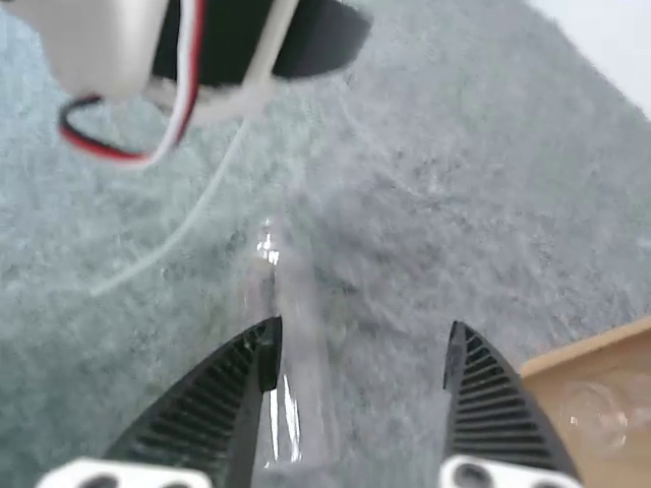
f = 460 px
Question: Tell me how much more distant the spot at (x=607, y=55) is than the dip tube @ (x=211, y=188).
Answer: 148 mm.

Question: Tell me how much more distant the spot at (x=429, y=68) is than the spot at (x=360, y=205).
Answer: 80 mm.

Question: Depth to the spot at (x=531, y=221), please.
Answer: 303 mm.

Question: How far is the spot at (x=294, y=124) from me, looking through this camera?
Answer: 294 mm.

Question: the spot at (x=317, y=199) further from lens than the spot at (x=341, y=72)
Return a boolean.
Answer: False

